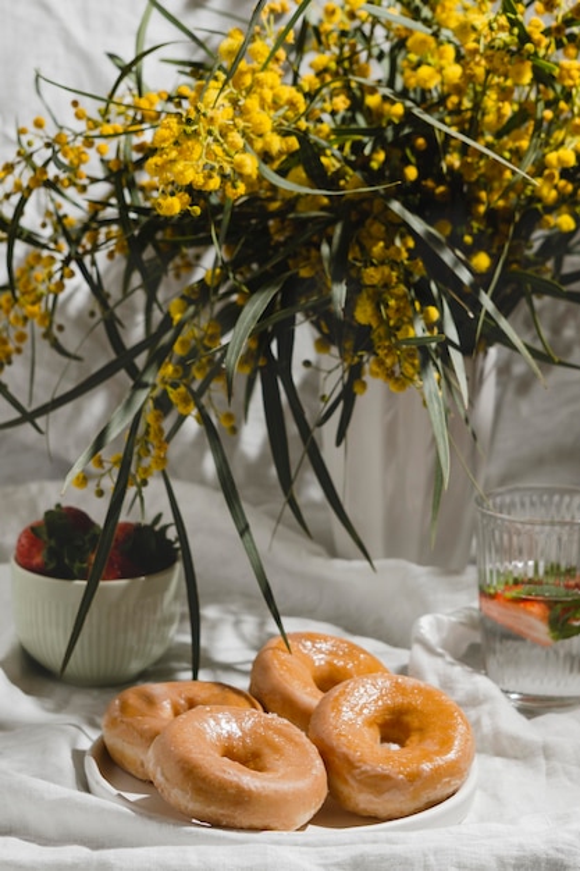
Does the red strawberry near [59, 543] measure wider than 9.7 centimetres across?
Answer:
no
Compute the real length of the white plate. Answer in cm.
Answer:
~18.9 centimetres
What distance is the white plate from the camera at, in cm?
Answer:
~92.8 centimetres
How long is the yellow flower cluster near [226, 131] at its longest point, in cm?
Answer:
~10.2 centimetres
